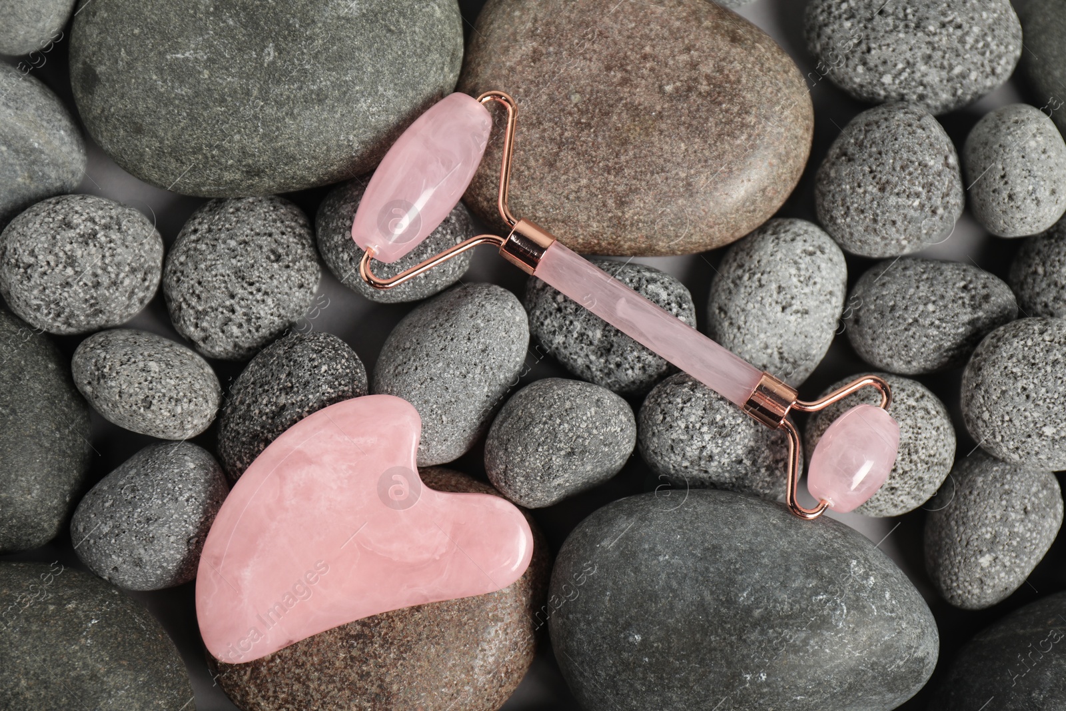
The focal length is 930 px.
The face roller lies at roughly 22 centimetres from the camera.
Straight-line distance, the face roller at 650,325 to the grey pebble at 456,364: 5 centimetres.
The heart-shaped pink stone at 346,533 and the point at 238,606 sit about 3 centimetres from each other.
The distance from the camera to the grey pebble at 456,364 is 23 centimetres.
Relative to the camera, the heart-shaped pink stone at 346,533 sits at a depth of 22 centimetres.
A straight line from the point at 399,78 to the point at 382,611 would be 13 centimetres long.
